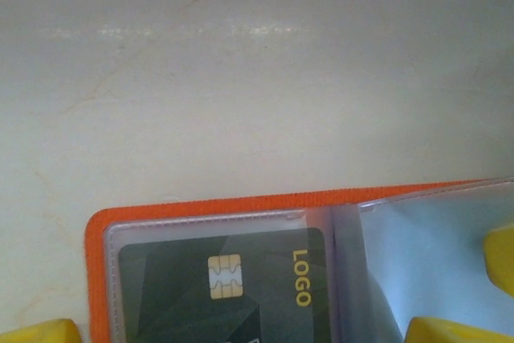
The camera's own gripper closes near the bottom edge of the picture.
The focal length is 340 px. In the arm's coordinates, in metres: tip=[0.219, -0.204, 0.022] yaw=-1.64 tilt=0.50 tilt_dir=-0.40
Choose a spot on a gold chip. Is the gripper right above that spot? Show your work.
Gold chip: pixel (225, 277)
Going straight down, the gripper lands at: (241, 335)
Error right in the image ≈ -0.005 m
Error up in the image ≈ 0.017 m
Image right, in the arm's axes = (cos(yaw), sin(yaw)) = (cos(-1.64), sin(-1.64)) = (-0.069, -0.998)
Image up, in the arm's axes = (-sin(yaw), cos(yaw)) = (0.998, -0.069)
Move = error right × image right + error up × image up = -0.005 × (-0.069, -0.998) + 0.017 × (0.998, -0.069) = (0.017, 0.004) m
New position = tip + move = (0.219, -0.204) + (0.017, 0.004) = (0.236, -0.200) m
Distance to move = √(0.017² + 0.004²) = 0.017 m
Lined up (within 0.02 m)? 0.017 < 0.02, so yes
